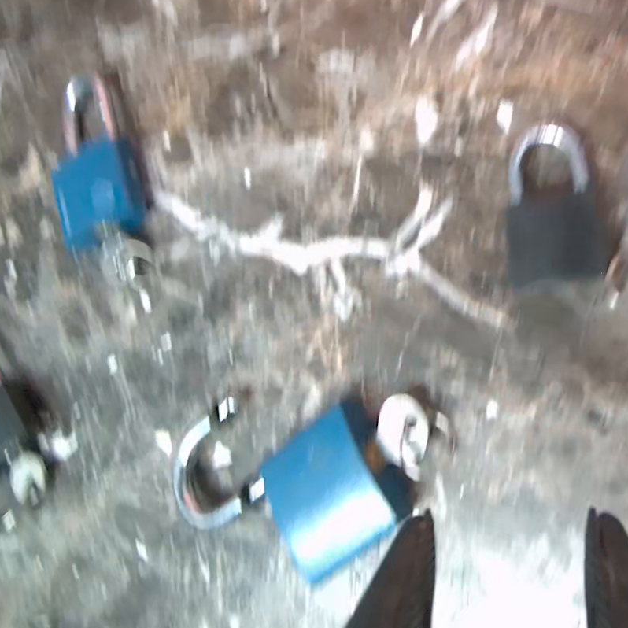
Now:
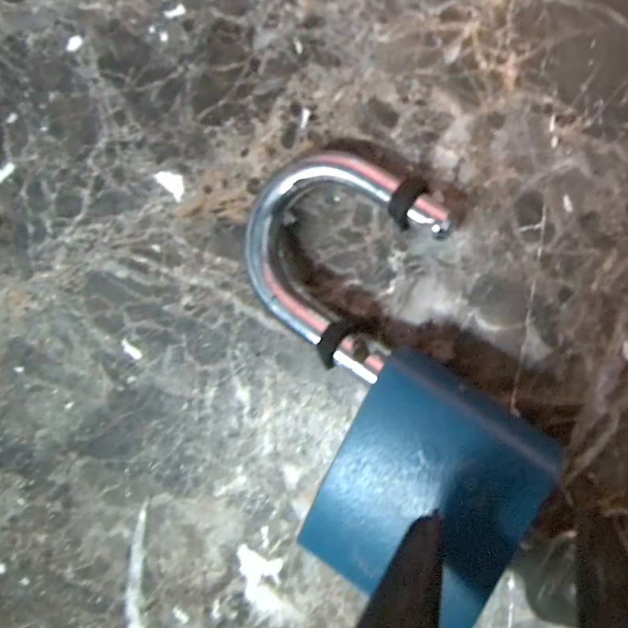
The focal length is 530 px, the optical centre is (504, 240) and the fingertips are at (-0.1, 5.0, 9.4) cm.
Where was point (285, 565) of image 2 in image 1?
out of view
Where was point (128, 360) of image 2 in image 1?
[139, 557]
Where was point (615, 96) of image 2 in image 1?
[392, 368]
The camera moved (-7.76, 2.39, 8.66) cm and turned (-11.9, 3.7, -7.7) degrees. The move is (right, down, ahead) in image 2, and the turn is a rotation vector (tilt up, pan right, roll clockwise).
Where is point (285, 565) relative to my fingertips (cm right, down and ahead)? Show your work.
Same point in image 1: out of view, so can't triangulate
Depth ≈ 12.5 cm
Right of the camera ≈ -5.2 cm
Down from the camera ≈ 7.2 cm
From the fingertips = (right, down, depth) − fingertips = (-5.2, 7.2, 12.5) − (-0.1, 5.0, 9.4) = (-5.1, 2.2, 3.1) cm
Would closing now pinch that exact spot? no
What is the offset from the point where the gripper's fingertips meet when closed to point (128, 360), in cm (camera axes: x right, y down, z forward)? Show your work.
Same point in image 1: (139, 557)
Lens distortion: small
Without the rotation = (139, 557) rotated by (11.9, -3.7, 7.7) degrees = (90, 384)
Disparity in x = 90 − 128 = -38 px
Pixels from centre = 90 − 504 = -414 px
Depth = (focal length × move right − pixels from centre × move ahead) ÷ disparity = (530 × (-7.76) − (-414) × 8.66) ÷ (-38) = (-4112.8 − (-3585.24)) ÷ (-38) = -527.56 ÷ (-38) = 13.9 cm
Right of the camera ≈ -9.8 cm
Down from the camera ≈ 2.9 cm
From the fingertips = (right, down, depth) − fingertips = (-9.8, 2.9, 13.9) − (-0.1, 5.0, 9.4) = (-9.7, -2.1, 4.5) cm
Would closing now pinch that exact spot? no
